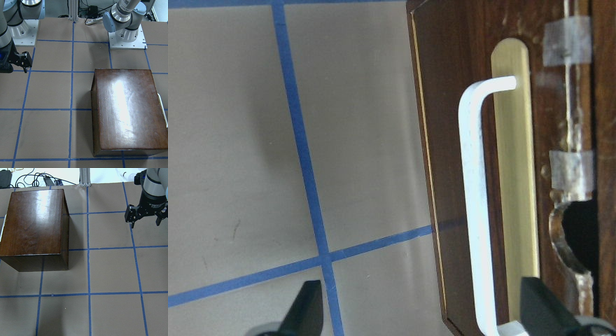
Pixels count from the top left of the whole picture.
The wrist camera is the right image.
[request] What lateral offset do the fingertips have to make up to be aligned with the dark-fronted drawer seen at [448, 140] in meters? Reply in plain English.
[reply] Something like 0.035 metres to the right.
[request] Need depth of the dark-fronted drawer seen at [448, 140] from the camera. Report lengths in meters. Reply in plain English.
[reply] I'd say 0.287 metres.
